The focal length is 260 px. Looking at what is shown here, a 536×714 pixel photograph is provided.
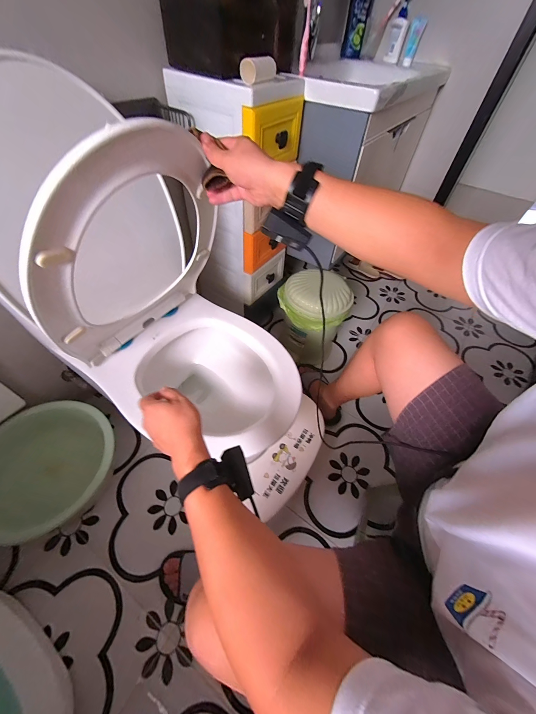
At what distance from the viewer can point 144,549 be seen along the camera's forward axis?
744 mm

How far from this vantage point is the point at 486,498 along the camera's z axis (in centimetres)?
27.4

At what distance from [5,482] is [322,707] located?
86.5 cm

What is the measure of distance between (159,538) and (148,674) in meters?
0.258

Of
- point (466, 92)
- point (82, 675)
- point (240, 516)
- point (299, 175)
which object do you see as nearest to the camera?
point (240, 516)

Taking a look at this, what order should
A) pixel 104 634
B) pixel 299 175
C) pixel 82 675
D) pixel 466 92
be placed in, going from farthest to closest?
pixel 466 92
pixel 104 634
pixel 82 675
pixel 299 175

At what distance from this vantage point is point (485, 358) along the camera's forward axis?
3.839 ft

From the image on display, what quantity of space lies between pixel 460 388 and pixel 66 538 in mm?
1048

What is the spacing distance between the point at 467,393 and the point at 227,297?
91.7cm

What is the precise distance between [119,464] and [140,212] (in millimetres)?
774

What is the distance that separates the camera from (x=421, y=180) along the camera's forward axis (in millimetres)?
1401

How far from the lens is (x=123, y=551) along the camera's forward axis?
0.737m

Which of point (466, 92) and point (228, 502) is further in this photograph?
point (466, 92)

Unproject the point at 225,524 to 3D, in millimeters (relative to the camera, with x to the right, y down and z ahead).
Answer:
(-46, 180, 284)

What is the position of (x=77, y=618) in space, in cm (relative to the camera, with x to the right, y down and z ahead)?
(-47.8, 65.7, 66.4)

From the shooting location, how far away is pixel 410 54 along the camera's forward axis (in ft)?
3.610

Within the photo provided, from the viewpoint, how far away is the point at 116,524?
2.542 feet

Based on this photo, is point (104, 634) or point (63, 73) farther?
point (104, 634)

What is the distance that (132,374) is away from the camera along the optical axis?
0.628 meters

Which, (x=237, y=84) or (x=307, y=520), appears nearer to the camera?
(x=237, y=84)

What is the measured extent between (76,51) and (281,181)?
783mm

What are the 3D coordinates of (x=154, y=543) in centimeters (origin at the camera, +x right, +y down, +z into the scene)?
(-32.4, 53.0, 75.4)

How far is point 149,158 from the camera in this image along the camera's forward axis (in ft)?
1.104
